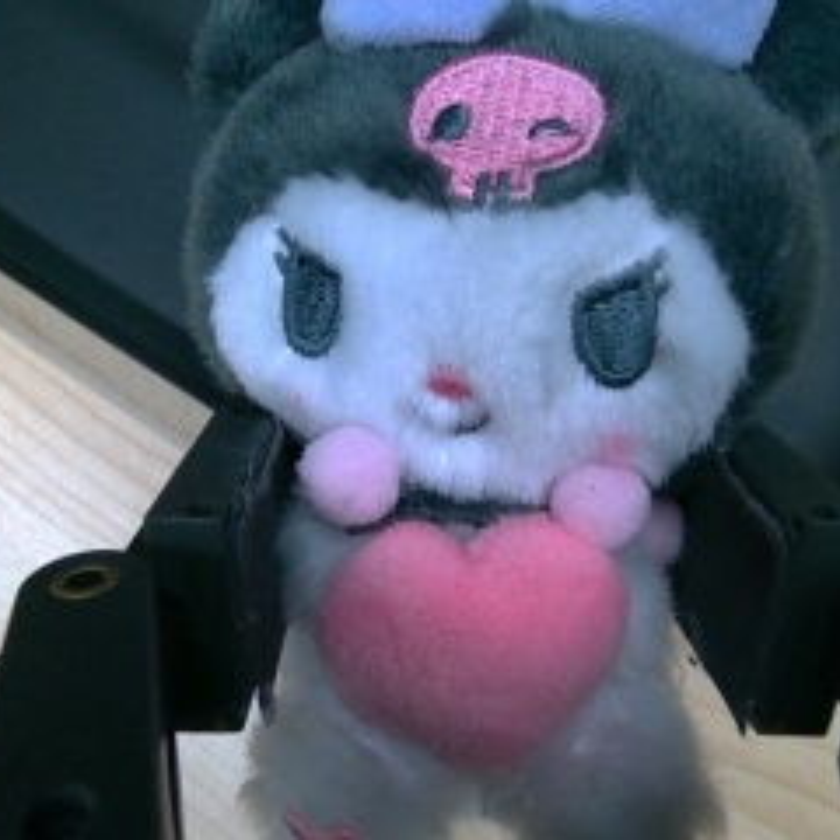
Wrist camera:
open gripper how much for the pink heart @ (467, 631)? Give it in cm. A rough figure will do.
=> 3
